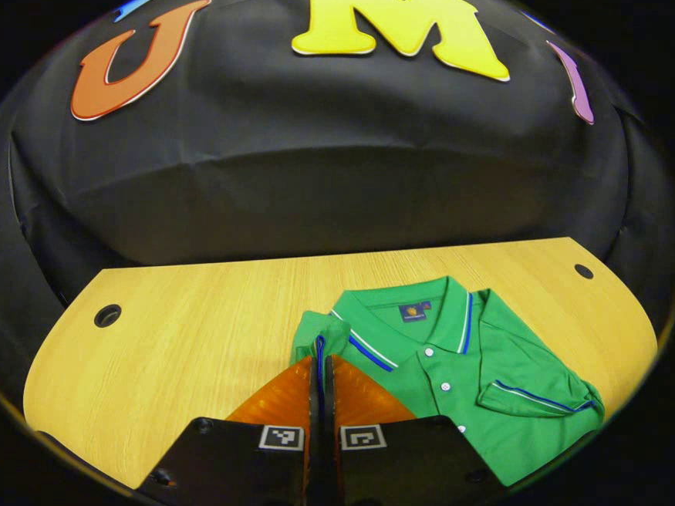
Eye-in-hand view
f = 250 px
What's the distance from my viewpoint to point 480,305? Answer in inches. 9.7 in
depth from camera for point 369,308
Answer in inches. 10.3 in
distance camera point 478,100
Answer in inches. 9.8 in
So how far is point 478,100 from point 264,245? Answer in inches. 16.4 in
